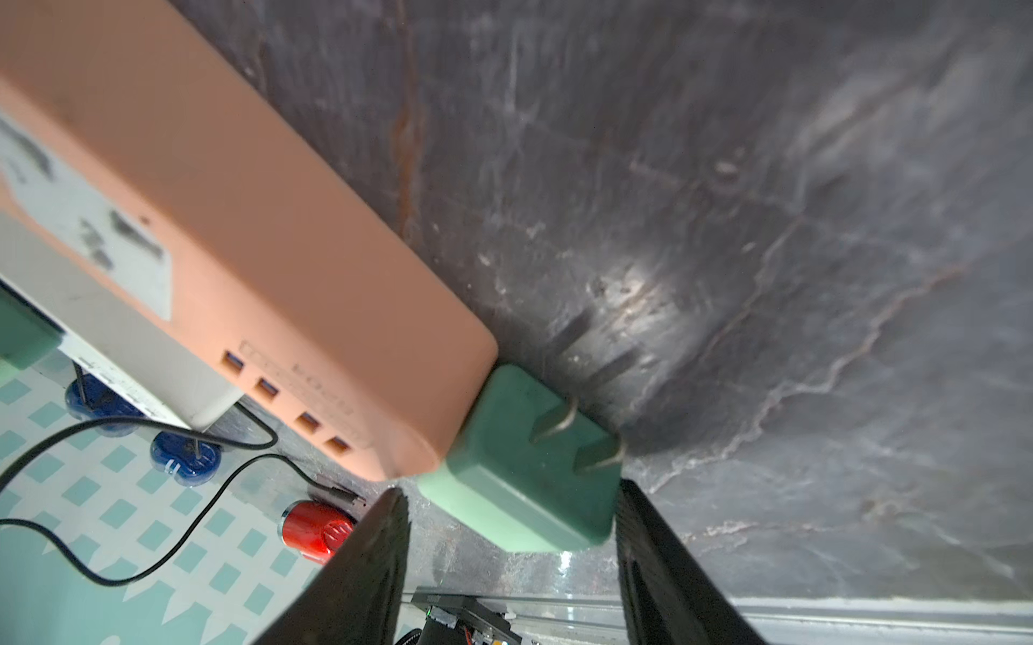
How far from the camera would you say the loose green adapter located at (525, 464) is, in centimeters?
8.3cm
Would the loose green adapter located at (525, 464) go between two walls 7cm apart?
Yes
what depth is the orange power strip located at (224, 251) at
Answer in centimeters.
6.7cm
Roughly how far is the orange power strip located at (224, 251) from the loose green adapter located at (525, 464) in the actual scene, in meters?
0.073m
